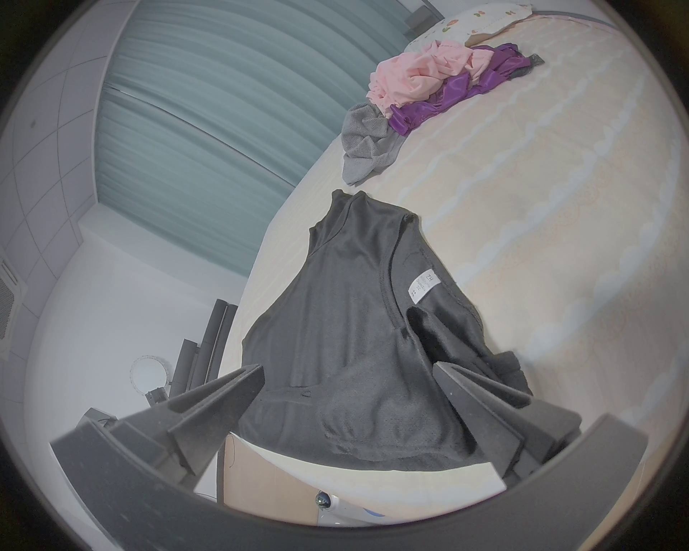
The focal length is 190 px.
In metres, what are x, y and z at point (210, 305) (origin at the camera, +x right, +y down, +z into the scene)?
(-1.790, 0.391, 2.133)

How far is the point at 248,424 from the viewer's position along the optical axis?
0.30m

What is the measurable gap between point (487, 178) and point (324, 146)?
1.53 m

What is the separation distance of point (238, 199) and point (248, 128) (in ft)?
2.36

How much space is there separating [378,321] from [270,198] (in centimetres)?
183.1

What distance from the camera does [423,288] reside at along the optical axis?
16.0cm

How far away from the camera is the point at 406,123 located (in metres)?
0.29

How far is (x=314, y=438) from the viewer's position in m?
0.17

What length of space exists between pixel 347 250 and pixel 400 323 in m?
0.15

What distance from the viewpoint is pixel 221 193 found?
1.56 meters

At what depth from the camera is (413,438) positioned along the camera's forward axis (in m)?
0.10

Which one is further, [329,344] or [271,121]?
[271,121]

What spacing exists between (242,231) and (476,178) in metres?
2.27

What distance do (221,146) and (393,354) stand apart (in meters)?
1.92

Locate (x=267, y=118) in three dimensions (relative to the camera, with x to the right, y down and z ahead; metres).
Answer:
(-0.593, -1.206, 1.096)

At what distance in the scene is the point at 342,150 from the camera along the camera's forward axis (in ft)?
2.18

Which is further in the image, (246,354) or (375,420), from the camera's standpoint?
(246,354)

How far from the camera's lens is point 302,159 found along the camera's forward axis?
54.64 inches

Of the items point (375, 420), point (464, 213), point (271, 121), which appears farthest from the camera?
point (271, 121)

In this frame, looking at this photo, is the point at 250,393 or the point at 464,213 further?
the point at 464,213

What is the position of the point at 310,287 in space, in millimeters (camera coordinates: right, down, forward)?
(-63, 21, 333)

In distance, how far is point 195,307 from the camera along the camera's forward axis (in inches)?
77.82

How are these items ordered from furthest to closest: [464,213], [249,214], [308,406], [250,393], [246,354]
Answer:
[249,214] > [246,354] > [308,406] > [464,213] > [250,393]
